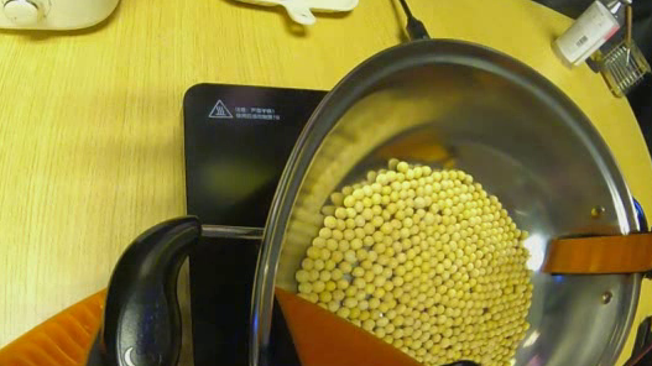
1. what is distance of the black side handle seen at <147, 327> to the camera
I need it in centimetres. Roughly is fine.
10
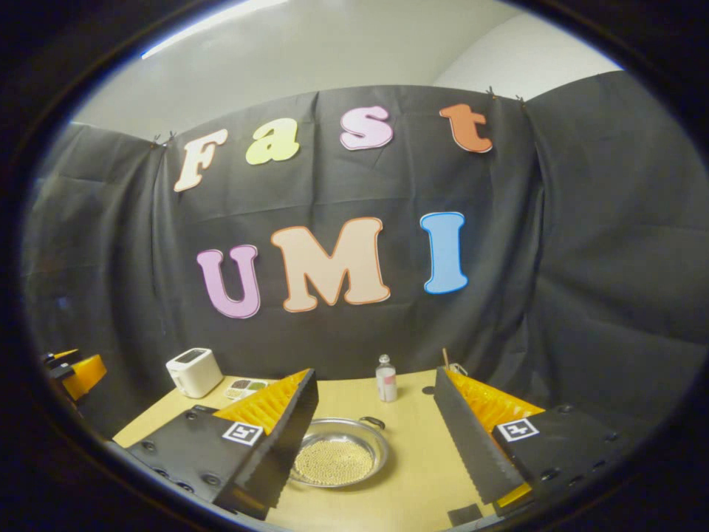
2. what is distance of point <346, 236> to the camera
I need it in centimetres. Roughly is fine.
81
